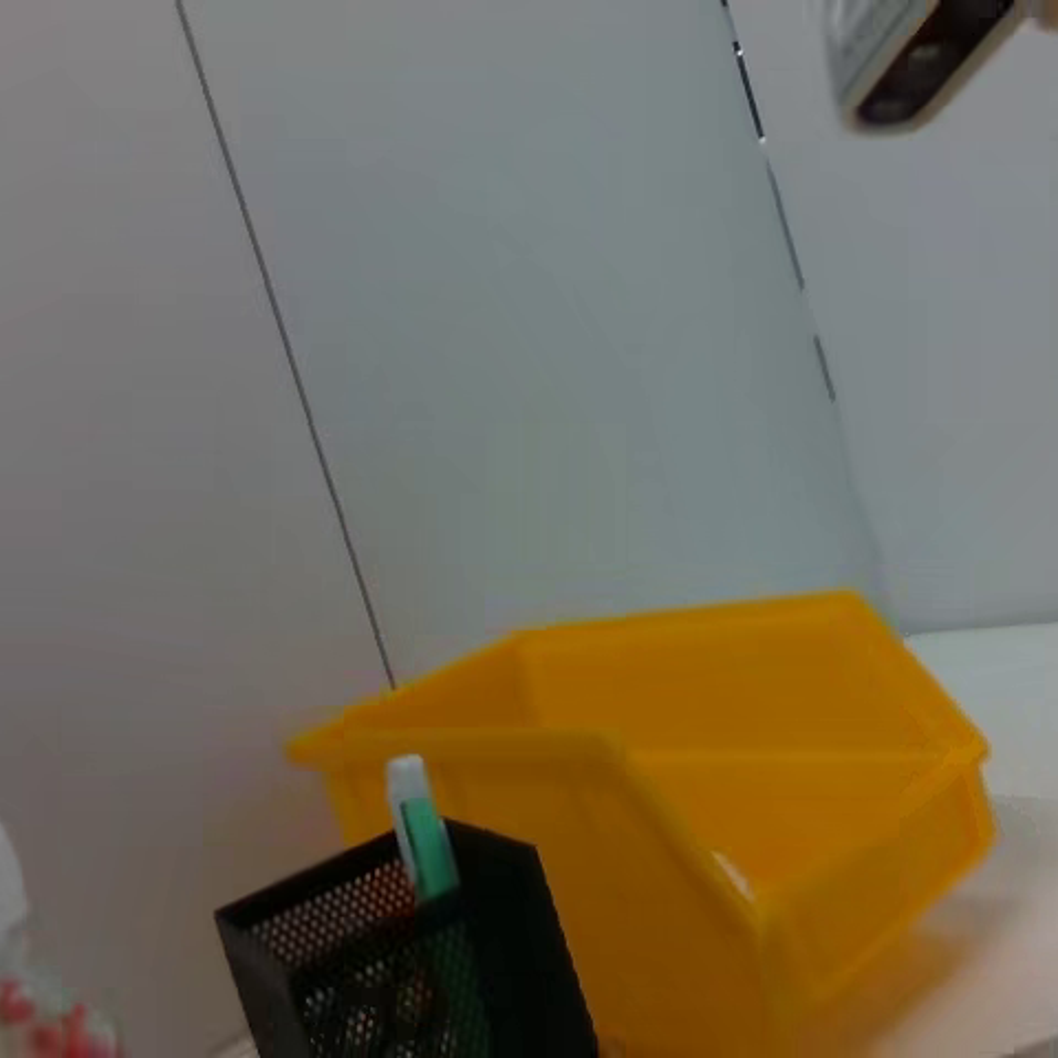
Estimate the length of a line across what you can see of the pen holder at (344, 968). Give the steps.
Physical size: about 9.2 cm
Edge pixels: (223, 938), (563, 938)
Apparent size = 563 - 223 = 340 px
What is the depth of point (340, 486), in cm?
64.1
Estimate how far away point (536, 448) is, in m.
0.724
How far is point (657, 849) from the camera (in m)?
0.402
